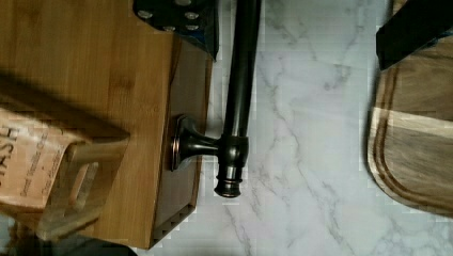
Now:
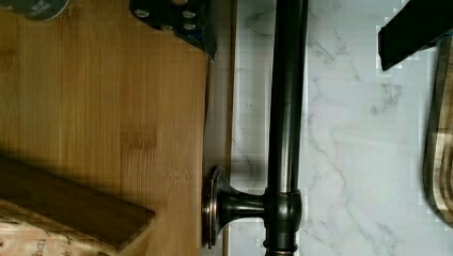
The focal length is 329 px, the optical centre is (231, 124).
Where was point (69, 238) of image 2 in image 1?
[61, 129]
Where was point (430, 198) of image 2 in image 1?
[367, 165]
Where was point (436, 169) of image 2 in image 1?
[371, 138]
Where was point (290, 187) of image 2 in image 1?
[239, 132]
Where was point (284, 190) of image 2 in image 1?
[235, 134]
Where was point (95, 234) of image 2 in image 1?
[81, 132]
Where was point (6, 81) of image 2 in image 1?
[32, 32]
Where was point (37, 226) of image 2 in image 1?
[43, 123]
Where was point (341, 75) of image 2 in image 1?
[302, 55]
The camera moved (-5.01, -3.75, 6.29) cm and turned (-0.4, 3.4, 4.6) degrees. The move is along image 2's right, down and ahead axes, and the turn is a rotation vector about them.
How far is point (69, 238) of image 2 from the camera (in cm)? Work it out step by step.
Same point in image 1: (61, 129)
Lens distortion: small
Without the rotation = (61, 129) rotated by (0.4, -3.4, -4.6) degrees = (36, 142)
Disparity in y = 142 - 238 = -96 px
Pixels from centre = 142 - 124 = 18 px
Depth = (focal length × move down - pixels from centre × move ahead) / disparity = (329 × (-3.75) - 18 × 6.29) / (-96) = (-1233.75 - 113.22) / (-96) = -1346.97 / (-96) = 14.0 cm
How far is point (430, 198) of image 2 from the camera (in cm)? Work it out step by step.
Same point in image 1: (367, 165)
Lens distortion: small
Without the rotation = (367, 165) rotated by (0.4, -3.4, -4.6) degrees = (347, 152)
Disparity in x = 347 - 430 = -83 px
Pixels from centre = 347 - 231 = 116 px
Depth = (focal length × move right - pixels from centre × move ahead) / disparity = (329 × (-5.01) - 116 × 6.29) / (-83) = (-1648.29 - 729.64) / (-83) = -2377.93 / (-83) = 28.6 cm
